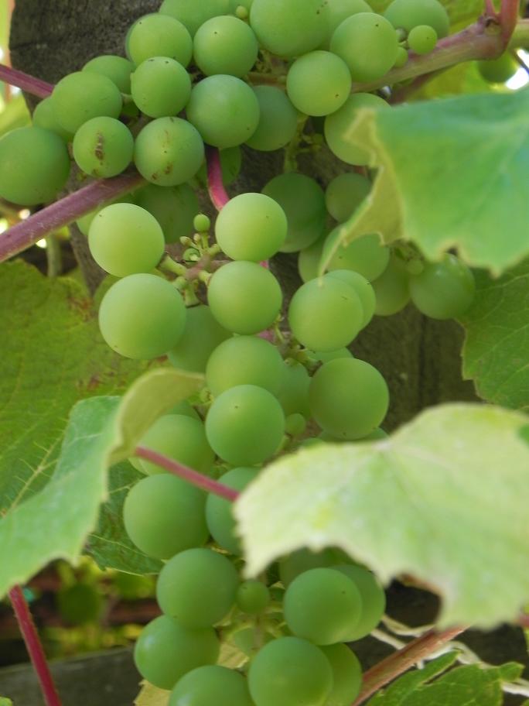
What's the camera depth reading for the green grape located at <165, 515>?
9.2 inches or so.

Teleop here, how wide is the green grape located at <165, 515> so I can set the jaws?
0.5 inches wide.

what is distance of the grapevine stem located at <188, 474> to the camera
8.8 inches from the camera.

